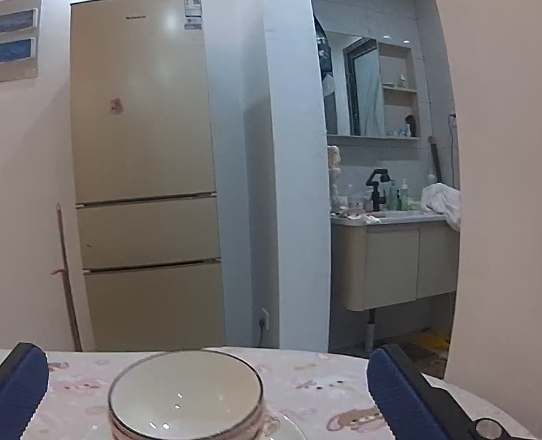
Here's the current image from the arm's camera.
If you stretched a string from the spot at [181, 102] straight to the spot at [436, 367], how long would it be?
1.81m
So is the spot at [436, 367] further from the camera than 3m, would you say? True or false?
false
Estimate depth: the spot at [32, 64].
1.56m
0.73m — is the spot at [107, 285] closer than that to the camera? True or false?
false
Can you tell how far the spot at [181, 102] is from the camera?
1.33m
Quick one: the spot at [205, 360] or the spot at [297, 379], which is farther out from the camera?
the spot at [297, 379]
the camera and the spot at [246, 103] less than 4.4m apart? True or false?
true
